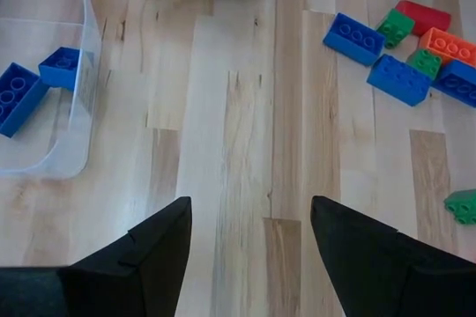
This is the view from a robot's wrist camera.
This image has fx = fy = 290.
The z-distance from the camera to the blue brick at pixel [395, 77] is 32.4 centimetres.
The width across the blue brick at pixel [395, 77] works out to 3.8 centimetres.
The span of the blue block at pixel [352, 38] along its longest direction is 6.4 centimetres.
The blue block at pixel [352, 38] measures 4.0 centimetres across.
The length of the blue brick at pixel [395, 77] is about 6.8 centimetres.
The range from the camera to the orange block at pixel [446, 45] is 34.9 centimetres.
